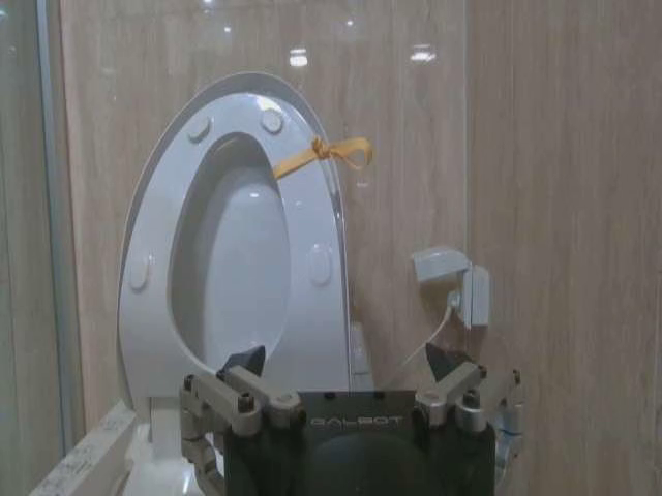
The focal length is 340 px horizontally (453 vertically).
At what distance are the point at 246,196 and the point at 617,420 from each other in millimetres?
569

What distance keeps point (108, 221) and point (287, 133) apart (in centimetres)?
60.8

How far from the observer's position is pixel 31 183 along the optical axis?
800 millimetres

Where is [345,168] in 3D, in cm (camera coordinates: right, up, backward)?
(2.2, 17.0, -86.0)

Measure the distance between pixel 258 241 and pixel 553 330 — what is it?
0.47 meters

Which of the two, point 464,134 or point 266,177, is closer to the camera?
point 266,177

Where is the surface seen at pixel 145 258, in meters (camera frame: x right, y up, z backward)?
(-0.315, -0.002, -0.544)

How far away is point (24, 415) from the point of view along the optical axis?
78.5cm

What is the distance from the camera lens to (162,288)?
0.53 metres

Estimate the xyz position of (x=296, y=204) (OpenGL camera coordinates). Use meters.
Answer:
(-0.065, 0.064, -0.535)

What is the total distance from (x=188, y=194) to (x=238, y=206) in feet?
0.29

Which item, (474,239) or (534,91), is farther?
(474,239)

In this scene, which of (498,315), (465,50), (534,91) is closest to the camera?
(534,91)

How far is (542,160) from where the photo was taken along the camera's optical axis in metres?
0.48

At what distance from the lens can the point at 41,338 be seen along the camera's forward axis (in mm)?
818

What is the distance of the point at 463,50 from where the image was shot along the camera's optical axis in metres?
0.82

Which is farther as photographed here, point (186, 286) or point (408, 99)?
point (408, 99)

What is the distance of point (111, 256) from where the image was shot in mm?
865

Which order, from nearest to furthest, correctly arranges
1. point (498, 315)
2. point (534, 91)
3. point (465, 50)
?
1. point (534, 91)
2. point (498, 315)
3. point (465, 50)

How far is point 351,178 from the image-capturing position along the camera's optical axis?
0.86 m

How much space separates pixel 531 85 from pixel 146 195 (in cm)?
64.2

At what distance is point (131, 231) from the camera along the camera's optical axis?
564mm

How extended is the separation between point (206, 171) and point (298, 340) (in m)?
0.28
